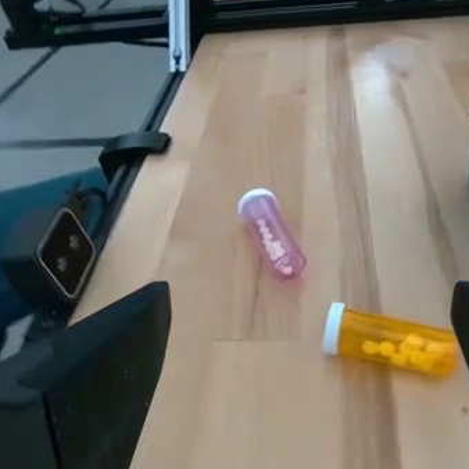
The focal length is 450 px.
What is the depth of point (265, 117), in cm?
42.3
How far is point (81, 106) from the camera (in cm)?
233.3
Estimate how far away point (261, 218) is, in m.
0.290
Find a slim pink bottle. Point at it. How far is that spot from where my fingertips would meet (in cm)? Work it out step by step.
Where the fingertips would meet: at (310, 297), depth: about 10.9 cm
Slim pink bottle: at (257, 204), depth: about 29.5 cm
Forward = object depth - fingertip depth = 29.5 - 10.9 = 18.6 cm
Right of the fingertips: about -1.7 cm
Down from the fingertips: about -2.9 cm
Total distance = sqrt(forward^2 + right^2 + down^2) = sqrt(18.6^2 + (-1.7)^2 + (-2.9)^2) = 18.9 cm
